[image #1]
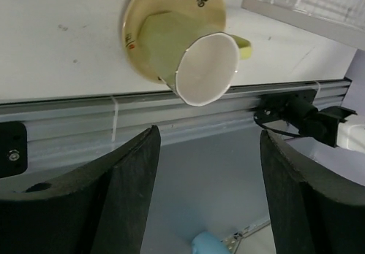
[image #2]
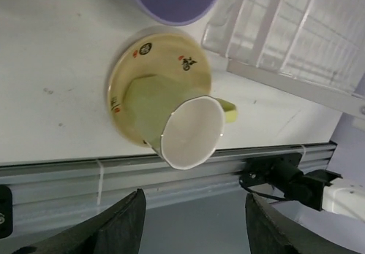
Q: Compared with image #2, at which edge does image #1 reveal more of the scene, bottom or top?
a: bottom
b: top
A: a
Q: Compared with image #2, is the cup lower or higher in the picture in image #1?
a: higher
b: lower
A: a
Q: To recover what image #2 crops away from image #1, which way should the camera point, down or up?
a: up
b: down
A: b
